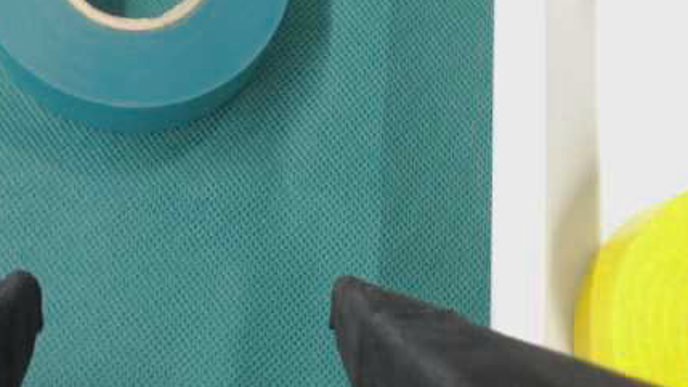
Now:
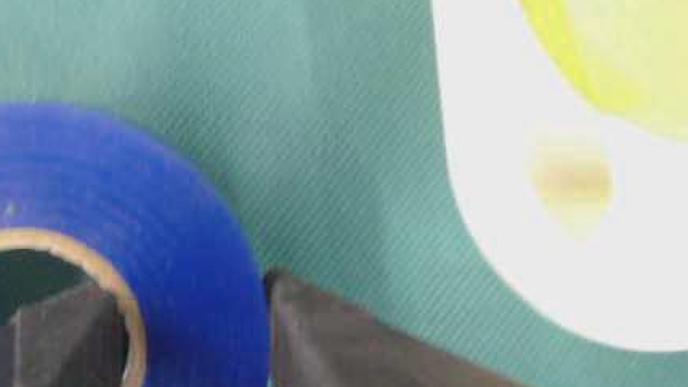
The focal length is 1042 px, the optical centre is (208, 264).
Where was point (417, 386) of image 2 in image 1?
on the gripper
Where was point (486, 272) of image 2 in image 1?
out of view
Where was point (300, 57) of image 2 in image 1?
hidden
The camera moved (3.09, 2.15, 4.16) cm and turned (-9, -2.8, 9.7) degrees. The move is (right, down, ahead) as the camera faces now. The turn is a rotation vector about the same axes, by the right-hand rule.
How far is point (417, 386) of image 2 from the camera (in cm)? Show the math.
In image 1: it moves with the camera, so can't triangulate
Estimated depth ≈ 10.1 cm
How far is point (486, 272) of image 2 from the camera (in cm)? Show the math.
In image 1: out of view, so can't triangulate
Estimated depth ≈ 19.4 cm
